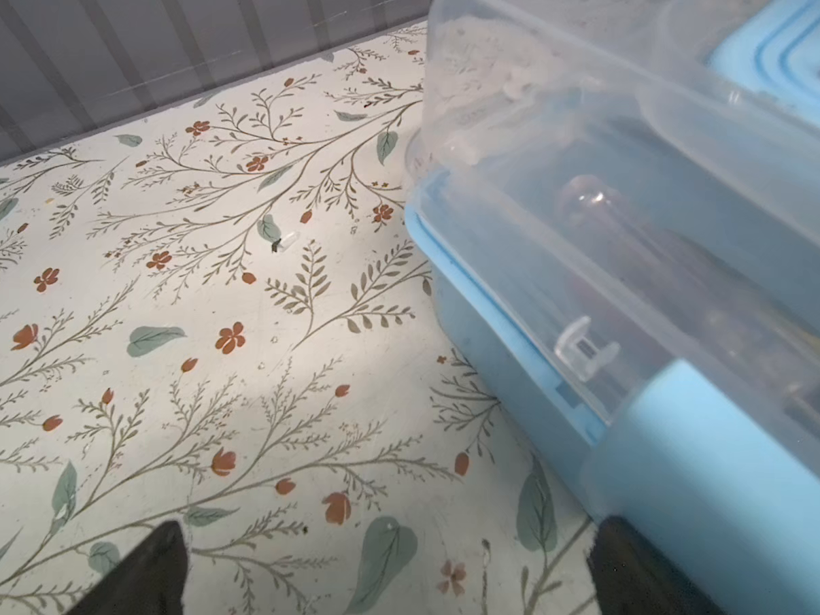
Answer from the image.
Measured against the claw, the blue latch at pixel (727, 511) lies right.
Seen from the camera, the blue latch at pixel (727, 511) lies at a depth of 69 mm.
